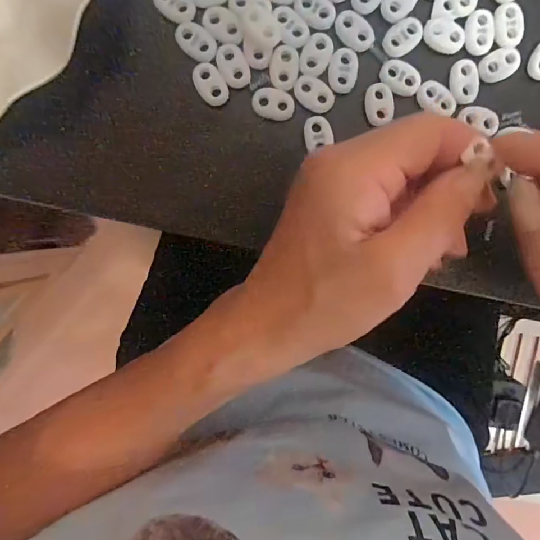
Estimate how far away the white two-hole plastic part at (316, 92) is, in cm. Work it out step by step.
Edge pixels: (295, 82), (332, 107)
Actual size ≈ 2.3 cm
Apparent size = √((332 - 295)² + (107 - 82)²) = 45 px
Focal length ≈ 430 px
Distance = focal length · actual size / apparent size = 430 · 2.3 / 45 = 22.0 cm
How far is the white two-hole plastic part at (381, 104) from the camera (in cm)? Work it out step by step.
Edge pixels: (378, 82), (378, 126)
Actual size ≈ 2.4 cm
Apparent size = 126 - 82 = 44 px
Distance = focal length · actual size / apparent size = 430 · 2.4 / 44 = 23.5 cm
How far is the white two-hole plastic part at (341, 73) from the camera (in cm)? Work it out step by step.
Edge pixels: (346, 47), (339, 94)
Actual size ≈ 2.5 cm
Apparent size = √((346 - 339)² + (94 - 47)²) = 48 px
Distance = focal length · actual size / apparent size = 430 · 2.5 / 48 = 22.4 cm
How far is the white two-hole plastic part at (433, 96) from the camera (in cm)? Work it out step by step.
Edge pixels: (416, 92), (456, 104)
Actual size ≈ 2.3 cm
Apparent size = √((456 - 416)² + (104 - 92)²) = 42 px
Distance = focal length · actual size / apparent size = 430 · 2.3 / 42 = 23.5 cm
